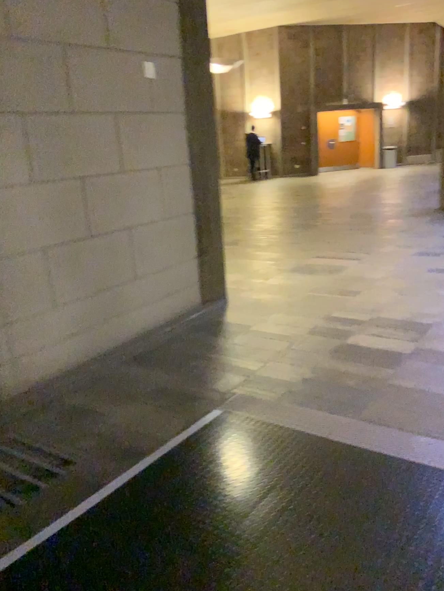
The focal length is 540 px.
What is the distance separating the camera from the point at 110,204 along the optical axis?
385cm

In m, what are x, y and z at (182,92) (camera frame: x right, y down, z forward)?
(-0.32, -1.64, 4.37)

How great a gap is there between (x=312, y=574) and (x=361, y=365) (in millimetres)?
1856

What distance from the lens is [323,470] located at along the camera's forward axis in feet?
7.71

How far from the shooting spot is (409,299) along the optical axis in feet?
15.1

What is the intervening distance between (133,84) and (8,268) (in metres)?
1.66

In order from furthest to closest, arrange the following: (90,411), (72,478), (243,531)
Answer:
1. (90,411)
2. (72,478)
3. (243,531)

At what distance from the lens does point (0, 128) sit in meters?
3.05

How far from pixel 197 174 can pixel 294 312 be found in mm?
1424

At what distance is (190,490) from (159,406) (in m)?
0.90

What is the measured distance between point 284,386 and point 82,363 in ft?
4.61

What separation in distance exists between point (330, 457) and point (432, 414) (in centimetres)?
70

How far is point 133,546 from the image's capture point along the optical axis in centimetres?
191

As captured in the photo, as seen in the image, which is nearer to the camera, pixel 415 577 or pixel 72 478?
pixel 415 577

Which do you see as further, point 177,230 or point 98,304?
point 177,230

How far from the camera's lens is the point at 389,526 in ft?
6.47

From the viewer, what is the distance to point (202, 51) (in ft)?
14.4

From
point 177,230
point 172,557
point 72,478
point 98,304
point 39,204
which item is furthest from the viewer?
point 177,230

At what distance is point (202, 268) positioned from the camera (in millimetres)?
4807

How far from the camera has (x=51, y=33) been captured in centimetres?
327

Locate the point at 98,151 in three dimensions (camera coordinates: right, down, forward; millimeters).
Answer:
(-846, -985, 3690)

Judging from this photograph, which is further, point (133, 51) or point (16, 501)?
point (133, 51)

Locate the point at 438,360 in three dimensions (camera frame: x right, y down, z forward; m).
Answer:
(1.36, 0.41, 3.43)
